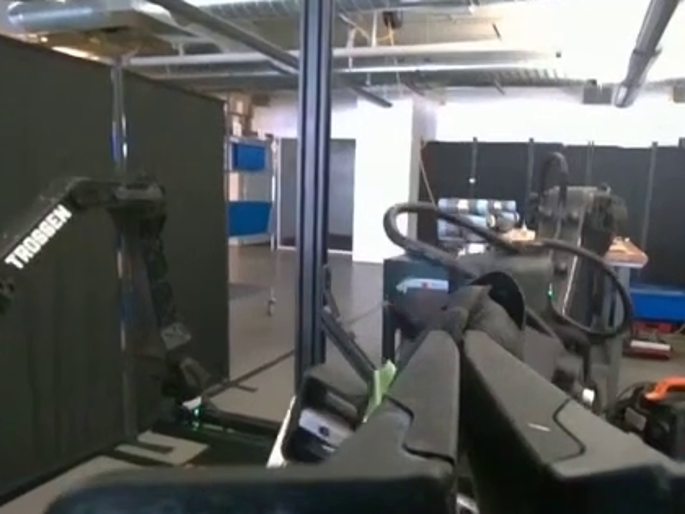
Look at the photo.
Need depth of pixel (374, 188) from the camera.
501.5 centimeters
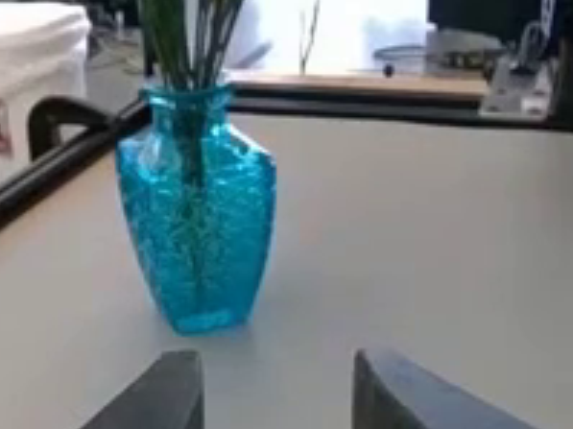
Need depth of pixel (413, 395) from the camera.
9.1 centimeters
